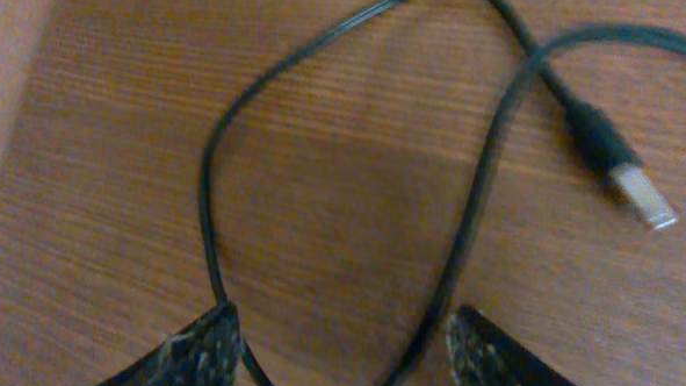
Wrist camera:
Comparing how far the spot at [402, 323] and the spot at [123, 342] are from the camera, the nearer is the spot at [402, 323].
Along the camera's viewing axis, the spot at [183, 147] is 16.3 cm out.
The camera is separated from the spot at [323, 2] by 14.7 cm.
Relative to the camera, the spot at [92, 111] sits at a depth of 19.1 cm.
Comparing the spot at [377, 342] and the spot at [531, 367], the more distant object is the spot at [377, 342].
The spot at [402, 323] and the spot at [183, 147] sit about 11.5 cm from each other.
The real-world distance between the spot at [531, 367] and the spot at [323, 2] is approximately 13.9 cm.
